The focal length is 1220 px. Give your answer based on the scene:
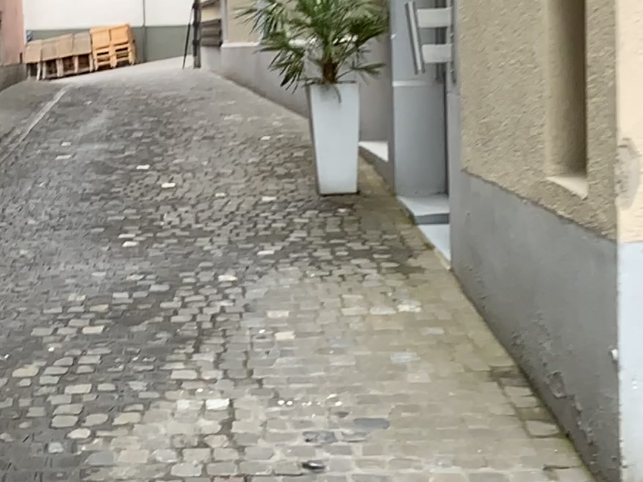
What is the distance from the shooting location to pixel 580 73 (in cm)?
351

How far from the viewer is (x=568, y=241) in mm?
3645

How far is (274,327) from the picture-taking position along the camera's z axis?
16.6 ft

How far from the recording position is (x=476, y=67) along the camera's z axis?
4891 millimetres

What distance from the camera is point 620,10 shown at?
3.15 meters

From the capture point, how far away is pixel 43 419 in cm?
404

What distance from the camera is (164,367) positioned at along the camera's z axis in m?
4.55

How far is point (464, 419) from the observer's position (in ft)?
13.3
